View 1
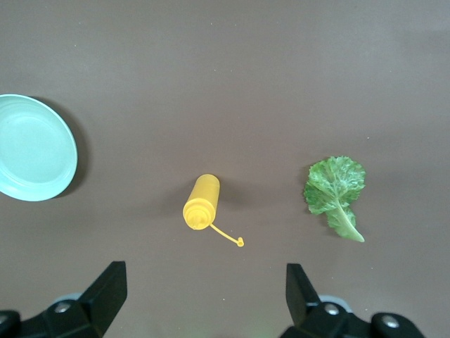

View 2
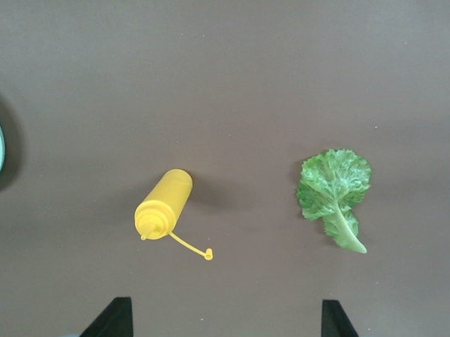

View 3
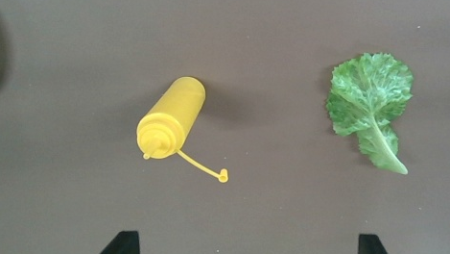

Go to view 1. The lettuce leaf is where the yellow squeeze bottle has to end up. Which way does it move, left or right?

right

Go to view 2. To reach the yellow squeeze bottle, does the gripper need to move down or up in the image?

up

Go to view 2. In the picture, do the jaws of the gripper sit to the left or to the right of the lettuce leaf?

left

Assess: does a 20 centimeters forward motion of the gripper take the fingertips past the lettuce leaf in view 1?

no

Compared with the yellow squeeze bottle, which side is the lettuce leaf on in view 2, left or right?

right

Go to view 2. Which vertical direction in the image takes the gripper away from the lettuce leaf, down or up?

down

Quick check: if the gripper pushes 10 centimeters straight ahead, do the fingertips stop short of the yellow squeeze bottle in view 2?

yes

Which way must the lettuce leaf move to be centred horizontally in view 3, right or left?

left

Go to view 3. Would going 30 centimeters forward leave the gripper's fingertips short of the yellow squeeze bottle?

no

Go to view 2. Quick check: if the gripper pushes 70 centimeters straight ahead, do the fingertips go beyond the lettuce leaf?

yes

